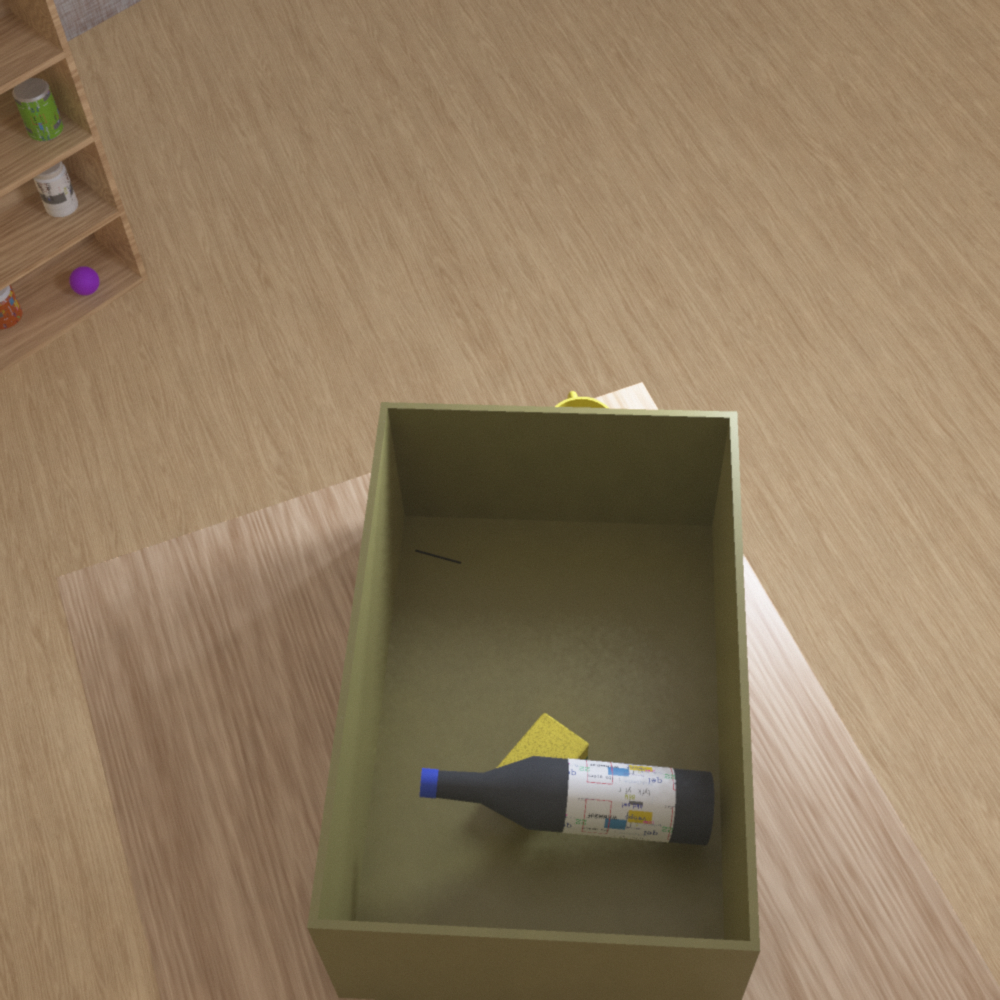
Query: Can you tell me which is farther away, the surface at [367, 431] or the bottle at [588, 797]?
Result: The more distant is the surface at [367, 431].
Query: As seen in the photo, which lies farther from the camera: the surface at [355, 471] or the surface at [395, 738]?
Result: It would be the surface at [355, 471].
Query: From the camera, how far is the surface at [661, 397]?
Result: I'd estimate 10.1 feet.
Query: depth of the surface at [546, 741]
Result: About 5.1 feet from the camera.
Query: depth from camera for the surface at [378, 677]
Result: Estimated at 5.2 feet.
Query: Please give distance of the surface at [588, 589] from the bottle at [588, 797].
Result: ~1.1 feet
